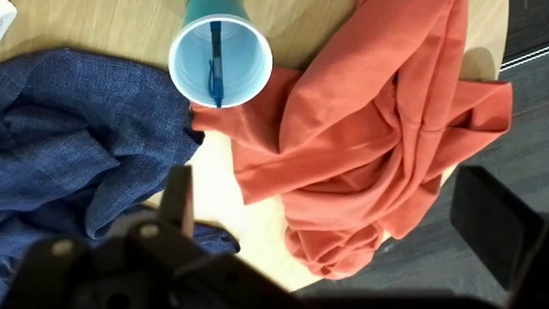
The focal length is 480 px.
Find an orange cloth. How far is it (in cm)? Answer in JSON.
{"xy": [354, 129], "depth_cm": 61.6}
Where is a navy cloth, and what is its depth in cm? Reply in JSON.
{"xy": [37, 151], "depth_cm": 57.4}
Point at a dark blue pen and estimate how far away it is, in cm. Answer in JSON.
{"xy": [216, 70], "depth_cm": 51.8}
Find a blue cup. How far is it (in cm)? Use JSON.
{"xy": [213, 6], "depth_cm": 46.3}
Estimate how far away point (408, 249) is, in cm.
201.9
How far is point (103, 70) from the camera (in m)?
0.563
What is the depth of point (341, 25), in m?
0.578
